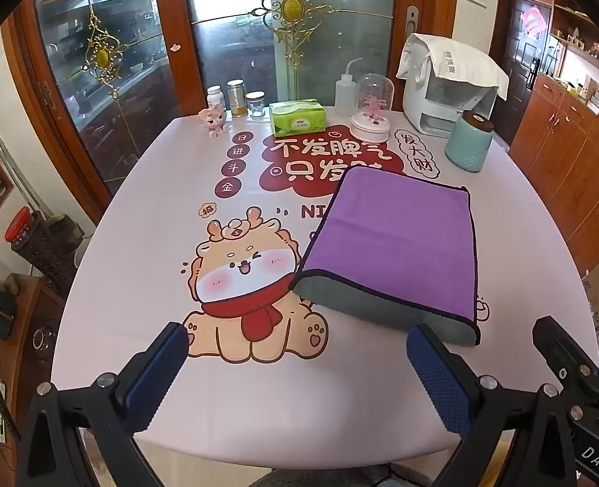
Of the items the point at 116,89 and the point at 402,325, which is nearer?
the point at 402,325

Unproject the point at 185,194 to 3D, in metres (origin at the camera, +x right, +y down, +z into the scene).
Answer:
(-0.239, -0.105, 0.504)

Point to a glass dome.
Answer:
(372, 108)

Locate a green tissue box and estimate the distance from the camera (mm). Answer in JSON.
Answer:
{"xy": [296, 115], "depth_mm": 581}

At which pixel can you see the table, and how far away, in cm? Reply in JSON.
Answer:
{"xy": [148, 227], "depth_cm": 45.2}

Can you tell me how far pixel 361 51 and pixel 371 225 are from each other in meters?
0.60

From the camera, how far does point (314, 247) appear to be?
40.9 cm

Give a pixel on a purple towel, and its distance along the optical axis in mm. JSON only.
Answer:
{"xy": [393, 240], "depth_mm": 416}

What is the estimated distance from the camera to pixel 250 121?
0.69m

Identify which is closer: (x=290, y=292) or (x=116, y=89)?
(x=290, y=292)

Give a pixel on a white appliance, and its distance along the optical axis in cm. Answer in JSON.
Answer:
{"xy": [444, 87], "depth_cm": 53.2}

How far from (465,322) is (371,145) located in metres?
0.47

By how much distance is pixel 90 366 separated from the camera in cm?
28.1

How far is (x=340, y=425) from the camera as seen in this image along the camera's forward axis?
0.841 ft

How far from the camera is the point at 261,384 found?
0.951 feet

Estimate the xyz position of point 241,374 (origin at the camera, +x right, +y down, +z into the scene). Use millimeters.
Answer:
(-74, 168, 297)

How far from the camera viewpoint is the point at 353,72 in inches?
27.24

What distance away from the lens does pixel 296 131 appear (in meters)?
0.62

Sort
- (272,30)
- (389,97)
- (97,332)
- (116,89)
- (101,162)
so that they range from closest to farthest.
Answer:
(97,332)
(389,97)
(272,30)
(116,89)
(101,162)

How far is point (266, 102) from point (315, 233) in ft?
1.96

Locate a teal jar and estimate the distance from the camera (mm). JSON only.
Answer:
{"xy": [467, 140], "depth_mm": 495}

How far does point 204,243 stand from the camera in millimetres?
424

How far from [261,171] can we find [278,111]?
0.18m
